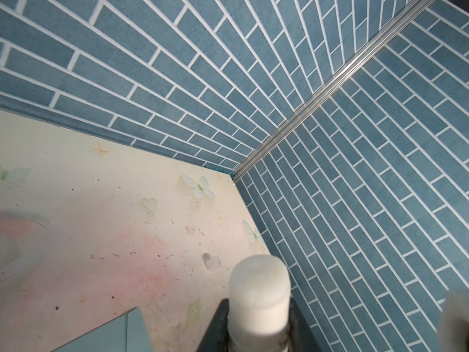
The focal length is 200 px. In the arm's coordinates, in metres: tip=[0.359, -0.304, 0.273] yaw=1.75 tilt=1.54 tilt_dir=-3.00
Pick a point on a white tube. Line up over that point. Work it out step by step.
White tube: at (258, 281)
Going straight down, the gripper lands: below the image
Gap right in the image ≈ -0.024 m
Gap up in the image ≈ -0.012 m (measured in the arm's xy plane; from this camera angle, the point appears above the landing spot)
Image right, in the arm's axes = (cos(yaw), sin(yaw)) = (cos(1.75), sin(1.75)) = (-0.178, 0.984)
Image up, in the arm's axes = (-sin(yaw), cos(yaw)) = (-0.984, -0.178)
Move = gap right × image right + gap up × image up = -0.024 × (-0.178, 0.984) + (-0.012) × (-0.984, -0.178) = (0.016, -0.021) m
New position = tip + move = (0.359, -0.304) + (0.016, -0.021) = (0.375, -0.325) m
Length of the move = √(0.016² + (-0.021)²) = 0.026 m
Lined up before the move (within 0.02 m)? 0.026 ≥ 0.02, so no
